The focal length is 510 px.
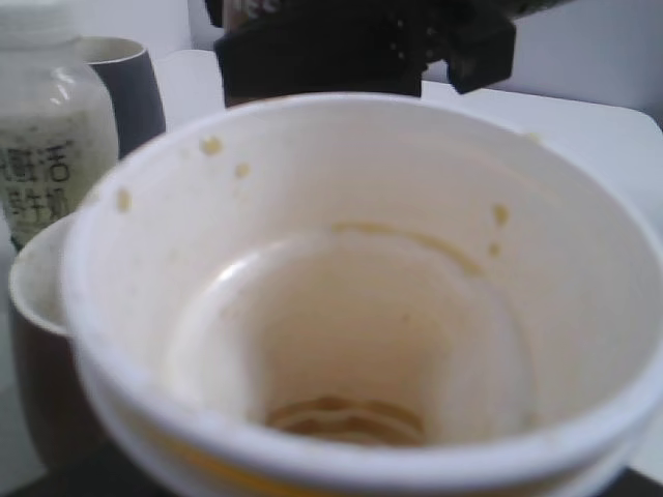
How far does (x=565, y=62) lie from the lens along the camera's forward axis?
0.585m

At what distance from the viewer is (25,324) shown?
0.138 metres

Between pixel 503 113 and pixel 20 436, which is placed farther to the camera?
pixel 503 113

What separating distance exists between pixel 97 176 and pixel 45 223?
0.099 ft

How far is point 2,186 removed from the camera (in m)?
0.222

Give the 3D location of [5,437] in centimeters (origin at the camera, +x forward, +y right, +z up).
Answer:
(19.7, -12.5, -7.9)

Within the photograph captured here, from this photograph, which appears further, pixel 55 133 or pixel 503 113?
pixel 503 113

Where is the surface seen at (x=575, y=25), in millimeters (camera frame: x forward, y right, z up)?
(563, 267, 226)

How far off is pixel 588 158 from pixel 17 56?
1.440 feet

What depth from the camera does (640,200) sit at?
40.4cm

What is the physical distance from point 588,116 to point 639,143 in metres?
0.067

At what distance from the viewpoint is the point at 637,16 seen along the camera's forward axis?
0.540 metres

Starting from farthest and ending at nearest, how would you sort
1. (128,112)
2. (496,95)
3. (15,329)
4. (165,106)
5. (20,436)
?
(496,95), (165,106), (128,112), (20,436), (15,329)

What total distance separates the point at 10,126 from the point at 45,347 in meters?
0.115

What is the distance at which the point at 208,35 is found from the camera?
668 millimetres

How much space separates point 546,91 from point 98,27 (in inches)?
19.93

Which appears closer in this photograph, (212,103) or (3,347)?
(3,347)

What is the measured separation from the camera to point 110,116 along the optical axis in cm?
24.2

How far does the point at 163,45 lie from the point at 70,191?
469 mm

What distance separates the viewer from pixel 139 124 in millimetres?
369

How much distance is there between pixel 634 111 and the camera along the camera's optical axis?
0.580 m

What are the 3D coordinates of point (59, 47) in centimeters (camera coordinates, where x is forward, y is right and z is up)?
(21.6, -11.4, 7.8)

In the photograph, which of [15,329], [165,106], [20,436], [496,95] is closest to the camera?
[15,329]
